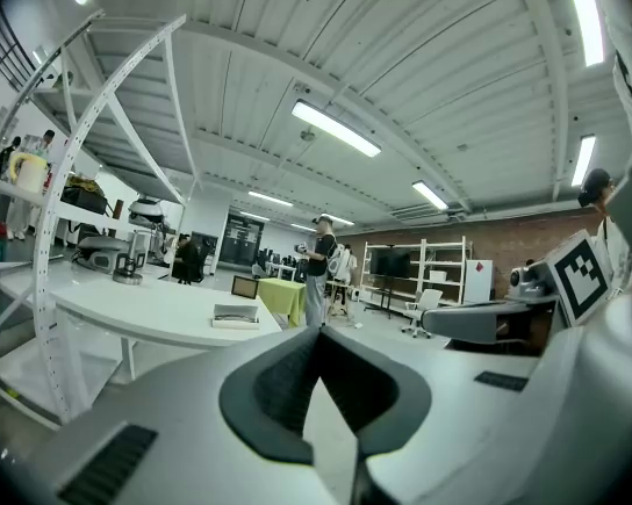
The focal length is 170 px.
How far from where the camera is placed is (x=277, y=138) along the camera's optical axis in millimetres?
2491

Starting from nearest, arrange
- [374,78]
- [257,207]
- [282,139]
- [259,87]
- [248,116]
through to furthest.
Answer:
1. [374,78]
2. [259,87]
3. [248,116]
4. [282,139]
5. [257,207]

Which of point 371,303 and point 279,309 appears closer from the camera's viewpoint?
point 279,309

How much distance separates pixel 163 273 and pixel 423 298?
4138mm

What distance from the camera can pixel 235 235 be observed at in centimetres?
494.6

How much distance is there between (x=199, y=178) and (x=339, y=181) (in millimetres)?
3713

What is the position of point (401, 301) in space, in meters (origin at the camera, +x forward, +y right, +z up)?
(4.369, 2.267, -1.330)

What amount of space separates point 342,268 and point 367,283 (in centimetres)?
320.1

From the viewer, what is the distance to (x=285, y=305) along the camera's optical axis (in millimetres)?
2258

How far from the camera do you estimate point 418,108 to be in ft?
4.761

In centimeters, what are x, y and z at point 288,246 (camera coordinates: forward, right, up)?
(555.4, -87.5, 18.2)

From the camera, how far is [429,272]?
3.915m

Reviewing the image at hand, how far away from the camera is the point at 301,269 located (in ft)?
17.544

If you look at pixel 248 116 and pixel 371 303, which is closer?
pixel 248 116

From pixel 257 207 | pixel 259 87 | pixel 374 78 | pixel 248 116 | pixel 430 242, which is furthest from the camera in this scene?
pixel 257 207

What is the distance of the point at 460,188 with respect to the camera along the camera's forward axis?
2.822 metres

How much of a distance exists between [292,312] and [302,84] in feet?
9.112

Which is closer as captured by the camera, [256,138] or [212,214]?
[256,138]

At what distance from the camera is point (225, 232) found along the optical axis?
4831 mm

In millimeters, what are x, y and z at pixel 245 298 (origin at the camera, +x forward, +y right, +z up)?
(931, -390, -263)

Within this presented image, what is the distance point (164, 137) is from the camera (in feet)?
3.471

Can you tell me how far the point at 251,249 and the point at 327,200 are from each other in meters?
2.711

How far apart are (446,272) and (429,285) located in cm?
53.4
